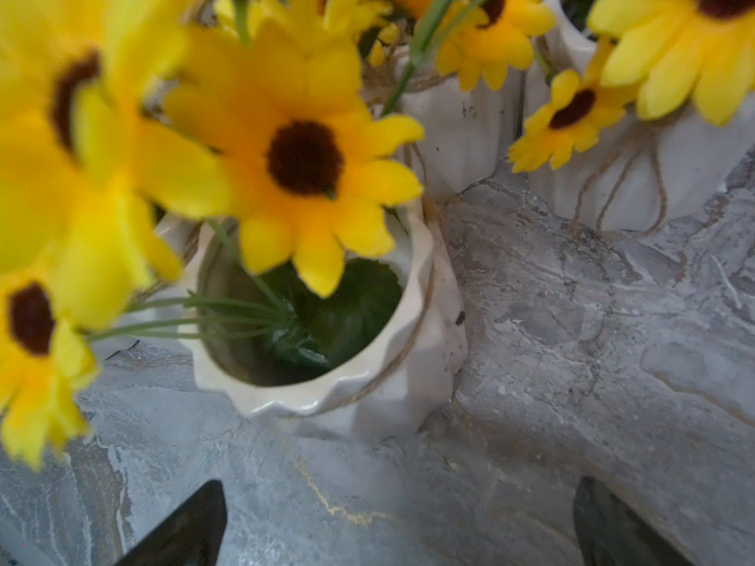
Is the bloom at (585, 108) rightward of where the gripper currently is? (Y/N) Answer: Y.
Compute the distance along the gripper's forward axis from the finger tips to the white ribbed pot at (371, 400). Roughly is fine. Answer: ~2 centimetres.
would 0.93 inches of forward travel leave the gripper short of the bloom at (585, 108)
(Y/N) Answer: Y.
